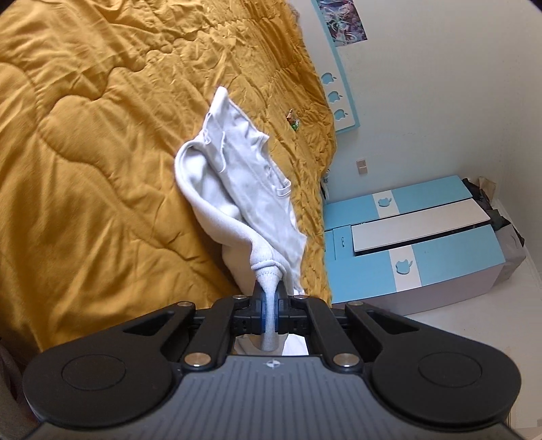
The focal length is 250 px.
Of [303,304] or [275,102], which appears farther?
[275,102]

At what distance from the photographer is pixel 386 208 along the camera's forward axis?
7.751 feet

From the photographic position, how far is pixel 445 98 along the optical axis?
1691 mm

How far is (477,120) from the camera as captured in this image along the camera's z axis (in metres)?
1.725

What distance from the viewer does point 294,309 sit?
0.347 ft

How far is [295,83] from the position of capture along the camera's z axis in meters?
1.466

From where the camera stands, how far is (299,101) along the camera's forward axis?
1495 mm

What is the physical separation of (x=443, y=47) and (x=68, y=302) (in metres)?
2.537

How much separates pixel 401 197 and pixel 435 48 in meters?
1.545

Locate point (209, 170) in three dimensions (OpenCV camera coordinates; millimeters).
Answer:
(-92, -81, 352)

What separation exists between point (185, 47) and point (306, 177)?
2.919 feet

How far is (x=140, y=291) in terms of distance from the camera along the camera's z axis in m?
0.176

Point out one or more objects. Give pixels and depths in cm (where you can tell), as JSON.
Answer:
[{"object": "white garment", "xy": [236, 179]}, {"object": "yellow quilt", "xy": [84, 135], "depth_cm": 14.2}]

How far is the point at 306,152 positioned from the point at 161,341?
1413 mm

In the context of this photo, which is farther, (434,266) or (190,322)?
(434,266)

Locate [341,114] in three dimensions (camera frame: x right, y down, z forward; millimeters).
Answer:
(579, -950, 1943)

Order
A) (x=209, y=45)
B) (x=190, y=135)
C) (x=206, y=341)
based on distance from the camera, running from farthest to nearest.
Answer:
(x=209, y=45) → (x=190, y=135) → (x=206, y=341)

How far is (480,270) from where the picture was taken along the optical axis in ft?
4.824
